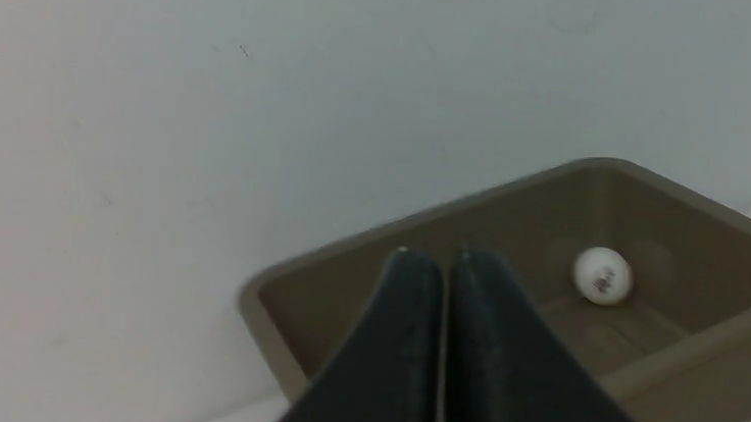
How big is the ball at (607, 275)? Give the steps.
Real size ≈ 3.7 cm
Edges: (573, 275), (632, 275)
Size in pixels = 632 - 573 = 59 px
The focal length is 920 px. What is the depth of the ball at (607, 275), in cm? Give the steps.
Distance = focal length × real size / size in pixels = 920 × 3.7 / 59 = 57.7 cm
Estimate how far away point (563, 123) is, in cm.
60.8
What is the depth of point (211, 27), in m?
0.498
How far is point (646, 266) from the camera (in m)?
0.583
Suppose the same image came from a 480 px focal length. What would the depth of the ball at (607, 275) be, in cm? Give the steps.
Distance = focal length × real size / size in pixels = 480 × 3.7 / 59 = 30.1 cm
